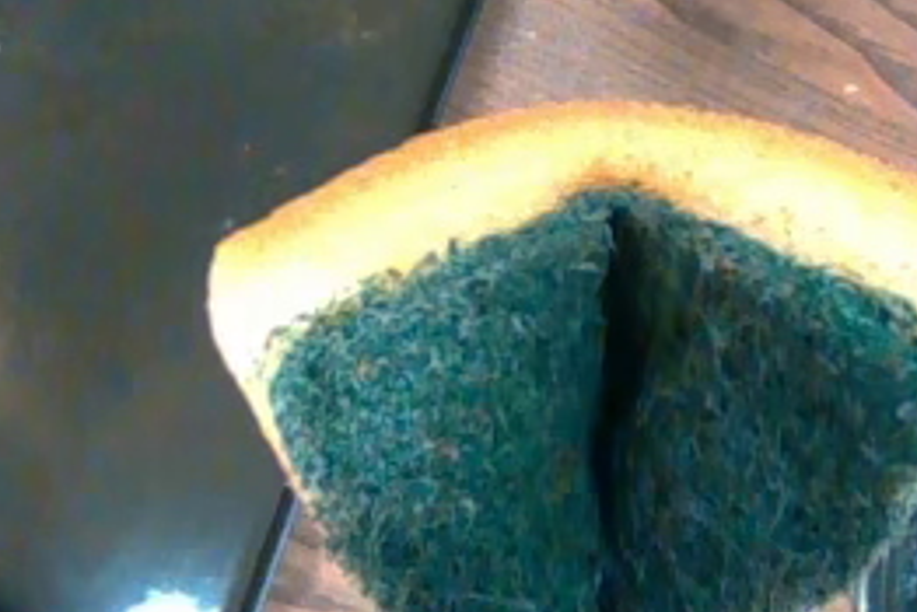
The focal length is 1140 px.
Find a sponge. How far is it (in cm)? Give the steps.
Pixel: (530, 403)
Endpoints: (348, 567), (851, 154)
Apparent size = sqrt((851 - 348)^2 + (567 - 154)^2) = 651 px
Physical size: about 3.9 cm
Depth = focal length * physical size / apparent size = 1140 * 3.9 / 651 = 6.8 cm
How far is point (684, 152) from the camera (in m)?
0.067
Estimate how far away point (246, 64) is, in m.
0.301
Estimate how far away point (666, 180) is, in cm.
6.6
